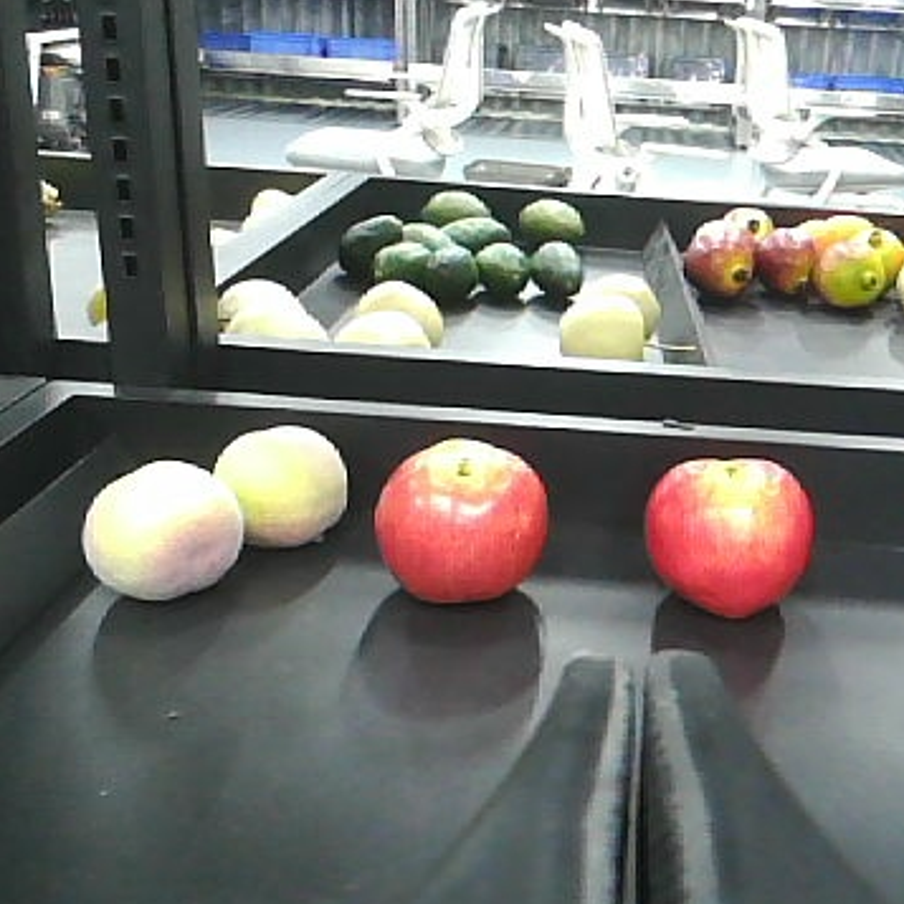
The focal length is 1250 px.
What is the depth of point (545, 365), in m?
0.92
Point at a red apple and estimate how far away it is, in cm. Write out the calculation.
Position in the image: (459, 512)
Opposite edges: (376, 520), (548, 520)
Size in the image = 548 − 376 = 172 px
True size ≈ 9.7 cm
Distance from the camera = focal length × true size / size in the image = 1250 × 9.7 / 172 = 70.5 cm
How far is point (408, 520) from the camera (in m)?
0.69
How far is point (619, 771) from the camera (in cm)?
9.3
